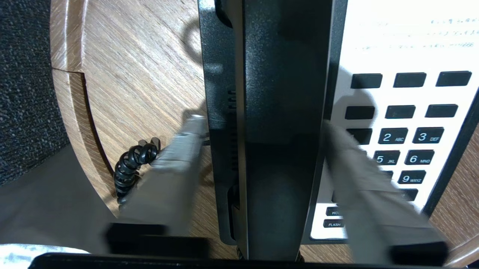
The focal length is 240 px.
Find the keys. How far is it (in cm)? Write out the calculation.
Pixel: (397, 138)
Endpoints: (379, 135), (406, 135)
Size in pixels = 406 - 379 = 27 px
Real size ≈ 1.5 cm
Distance = focal length · real size / size in pixels = 240 · 1.5 / 27 = 13.3 cm
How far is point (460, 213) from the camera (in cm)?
19.4
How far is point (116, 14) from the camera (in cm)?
15.9
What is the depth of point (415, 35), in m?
0.116
